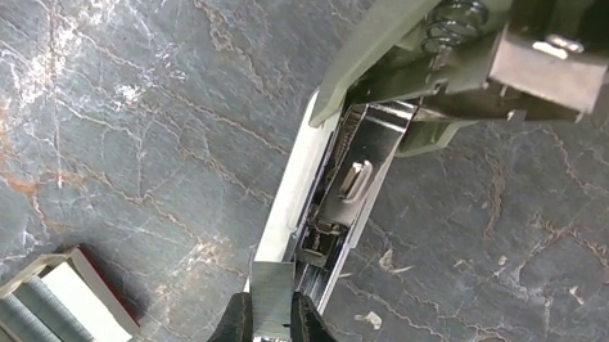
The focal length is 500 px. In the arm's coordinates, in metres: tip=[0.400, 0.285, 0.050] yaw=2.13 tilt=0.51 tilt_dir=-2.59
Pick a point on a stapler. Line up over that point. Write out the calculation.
Stapler: at (504, 48)
Spot straight below the gripper: (272, 306)
Error right in the picture ≈ 0.024 m
Error up in the picture ≈ 0.071 m
Picture right, in the arm's axes = (cos(yaw), sin(yaw)) = (cos(2.13), sin(2.13)) = (-0.531, 0.848)
Picture up, in the arm's axes = (-sin(yaw), cos(yaw)) = (-0.848, -0.531)
Move = error right * picture right + error up * picture up = 0.024 * (-0.531, 0.848) + 0.071 * (-0.848, -0.531) = (-0.073, -0.017) m
Goal = tip + move = (0.400, 0.285) + (-0.073, -0.017) = (0.327, 0.268) m
Length of the move = sqrt((-0.073)^2 + (-0.017)^2) = 0.075 m
Lined up already (within 0.02 m)? 0.075 >= 0.02, so no
